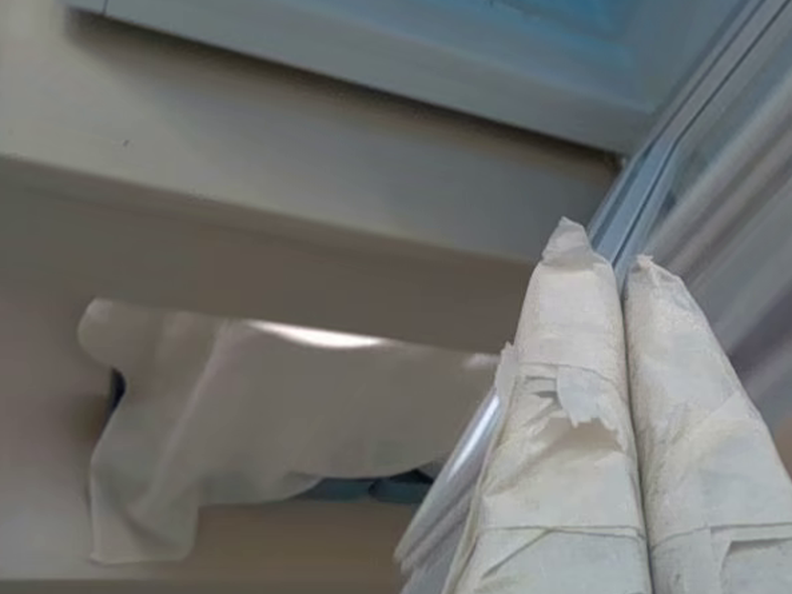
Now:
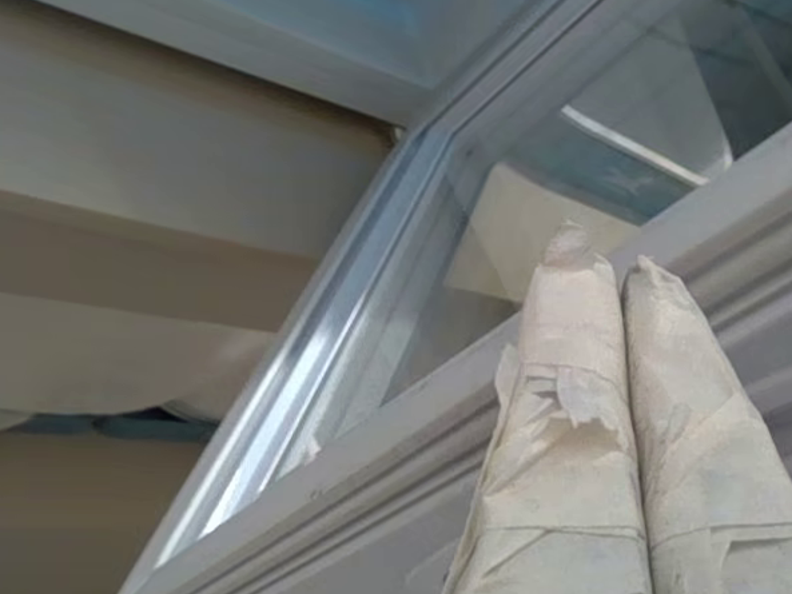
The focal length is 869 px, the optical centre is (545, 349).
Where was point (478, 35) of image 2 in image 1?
[690, 52]
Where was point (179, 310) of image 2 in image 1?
[444, 338]
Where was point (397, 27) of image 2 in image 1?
[613, 64]
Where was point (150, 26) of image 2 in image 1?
[407, 84]
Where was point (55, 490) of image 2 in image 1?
[342, 550]
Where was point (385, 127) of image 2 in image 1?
[613, 157]
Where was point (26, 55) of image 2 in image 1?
[315, 118]
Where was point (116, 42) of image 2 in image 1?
[381, 103]
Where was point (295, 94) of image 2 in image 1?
[529, 136]
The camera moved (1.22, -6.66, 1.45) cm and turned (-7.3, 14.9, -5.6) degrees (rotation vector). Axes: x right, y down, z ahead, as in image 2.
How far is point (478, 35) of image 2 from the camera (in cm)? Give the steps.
Same point in image 1: (690, 52)
Lens distortion: small
Corrected for the turn = (690, 52) rotated by (7.3, -14.9, 5.6) degrees = (499, -68)
Shift in y = -68 - 35 = -103 px
Pixels from centre = -68 - 349 = -417 px
Depth = (focal length * move down - pixels from centre * move ahead) / shift = (869 * (-6.66) - (-417) * 1.45) / (-103) = (-5787.54 - (-604.65)) / (-103) = -5182.89 / (-103) = 50.3 cm
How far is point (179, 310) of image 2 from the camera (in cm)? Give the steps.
Same point in image 1: (444, 338)
Lens distortion: small
Corrected for the turn = (444, 338) rotated by (7.3, -14.9, 5.6) degrees = (207, 199)
Shift in y = 199 - 310 = -111 px
Pixels from centre = 199 - 349 = -150 px
Depth = (focal length * move down - pixels from centre * move ahead) / shift = (869 * (-6.66) - (-150) * 1.45) / (-111) = (-5787.54 - (-217.5)) / (-111) = -5570.04 / (-111) = 50.2 cm
